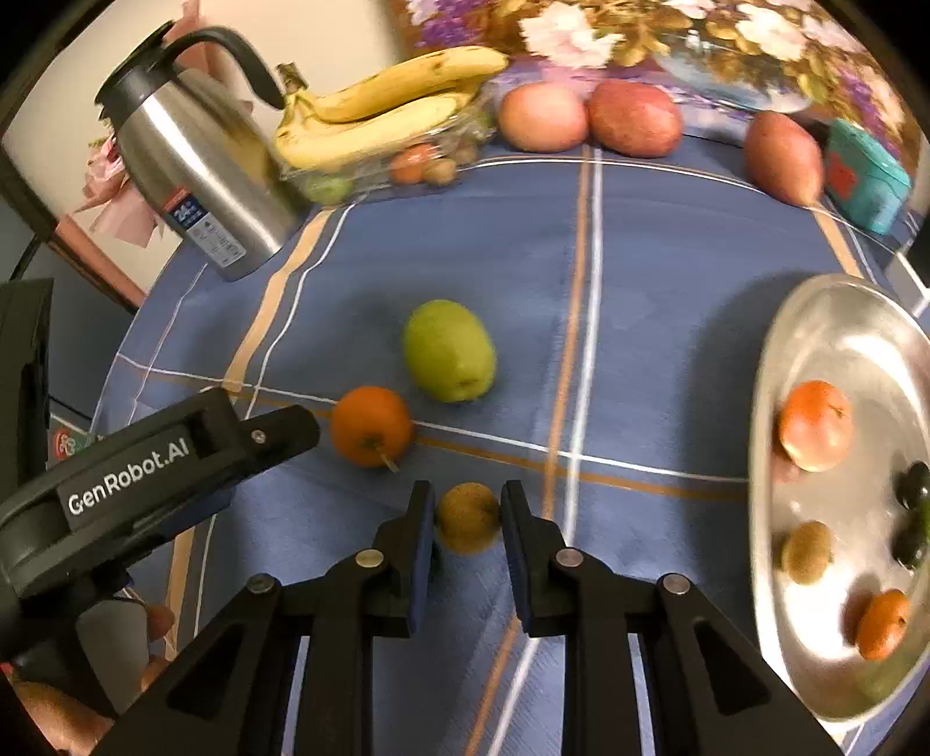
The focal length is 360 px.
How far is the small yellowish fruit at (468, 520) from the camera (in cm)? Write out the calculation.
True size ≈ 2.6 cm
Edge pixels: (468, 481), (468, 555)
Size in pixels = 555 - 481 = 74 px
Depth = focal length * true size / size in pixels = 360 * 2.6 / 74 = 12.6 cm
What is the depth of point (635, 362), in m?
0.149
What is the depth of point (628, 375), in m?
0.148
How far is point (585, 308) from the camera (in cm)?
16.7
